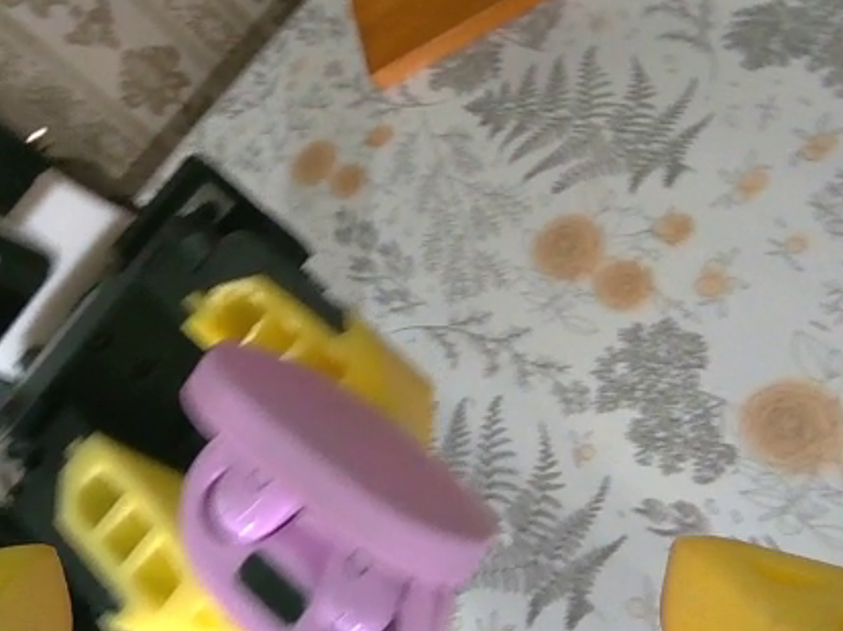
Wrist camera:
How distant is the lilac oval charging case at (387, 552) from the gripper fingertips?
Approx. 0.022 m

